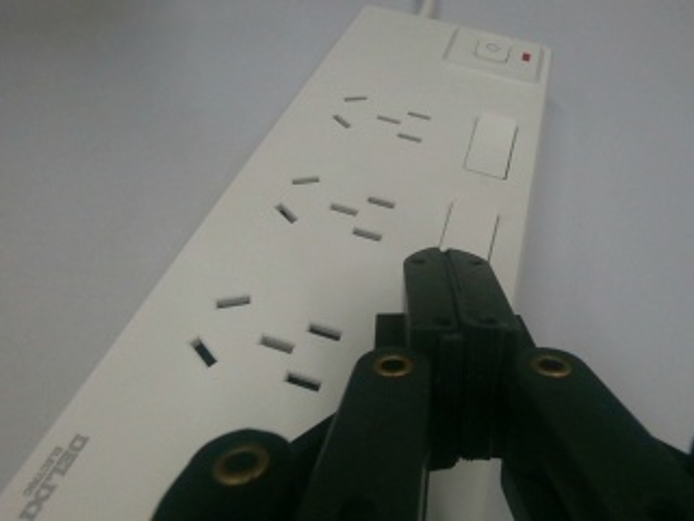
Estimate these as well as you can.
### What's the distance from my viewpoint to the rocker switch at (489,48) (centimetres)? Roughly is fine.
About 19 centimetres.

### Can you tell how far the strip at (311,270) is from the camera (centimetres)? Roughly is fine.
About 12 centimetres.

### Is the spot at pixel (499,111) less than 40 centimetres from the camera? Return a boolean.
True

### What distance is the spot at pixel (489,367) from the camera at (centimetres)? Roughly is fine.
About 7 centimetres.

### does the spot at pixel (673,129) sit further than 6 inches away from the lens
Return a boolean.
True

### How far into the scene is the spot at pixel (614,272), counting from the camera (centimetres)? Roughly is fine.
About 15 centimetres.

